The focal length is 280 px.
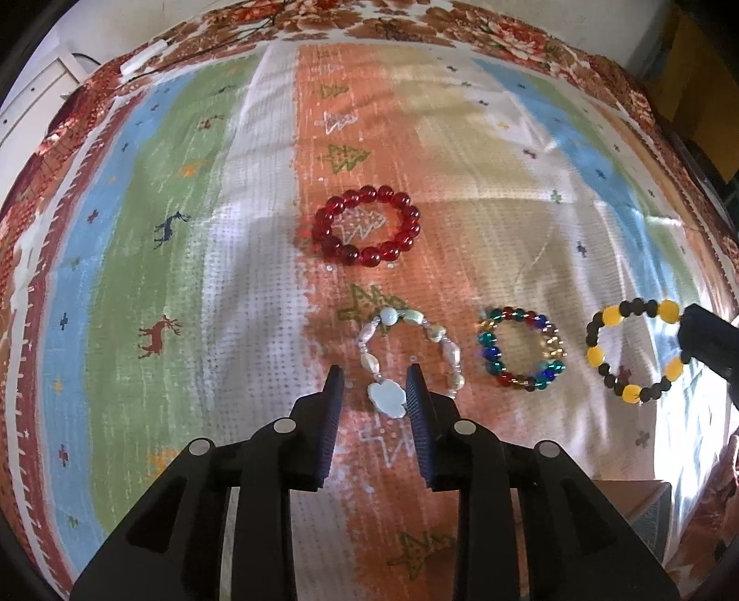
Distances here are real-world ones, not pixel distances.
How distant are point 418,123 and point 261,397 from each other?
27.1cm

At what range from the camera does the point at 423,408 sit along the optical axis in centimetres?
8.6

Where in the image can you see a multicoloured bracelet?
[522,349]

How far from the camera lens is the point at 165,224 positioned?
6.73 inches

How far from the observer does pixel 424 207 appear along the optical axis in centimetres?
19.8

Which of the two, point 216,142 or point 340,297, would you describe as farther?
point 216,142

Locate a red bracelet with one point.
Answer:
(366, 225)

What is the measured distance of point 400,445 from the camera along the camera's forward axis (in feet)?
0.444

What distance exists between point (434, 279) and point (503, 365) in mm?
70

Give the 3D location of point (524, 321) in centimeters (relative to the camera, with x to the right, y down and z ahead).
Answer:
(10.0, 1.1, 17.1)

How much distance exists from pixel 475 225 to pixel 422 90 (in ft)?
0.707

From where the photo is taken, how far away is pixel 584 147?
277 millimetres

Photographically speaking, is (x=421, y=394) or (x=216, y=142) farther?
(x=216, y=142)

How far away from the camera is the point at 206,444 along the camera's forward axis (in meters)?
0.063

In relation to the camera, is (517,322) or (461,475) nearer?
(461,475)

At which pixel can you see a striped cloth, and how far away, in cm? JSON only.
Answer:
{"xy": [462, 153], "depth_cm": 22.5}

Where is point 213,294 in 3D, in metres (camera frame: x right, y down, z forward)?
(-0.099, -0.007, 0.155)

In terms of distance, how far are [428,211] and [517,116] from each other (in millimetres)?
241

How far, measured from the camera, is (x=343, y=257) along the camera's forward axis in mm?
176

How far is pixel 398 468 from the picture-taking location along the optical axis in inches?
5.12
